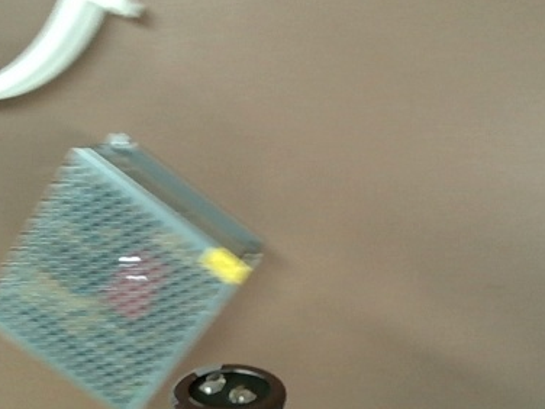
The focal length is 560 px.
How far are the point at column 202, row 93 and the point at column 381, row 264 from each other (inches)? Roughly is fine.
The distance is about 5 in.
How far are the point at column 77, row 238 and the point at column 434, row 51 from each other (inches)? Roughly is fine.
The distance is about 8 in.
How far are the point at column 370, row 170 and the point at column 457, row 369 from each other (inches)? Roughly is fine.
The distance is about 5 in.
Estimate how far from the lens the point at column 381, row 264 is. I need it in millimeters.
The point at column 381, row 264 sits about 302 mm away.
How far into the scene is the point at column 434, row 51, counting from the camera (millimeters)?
Approximately 281 mm.
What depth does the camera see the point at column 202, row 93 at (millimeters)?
That's 295 mm.
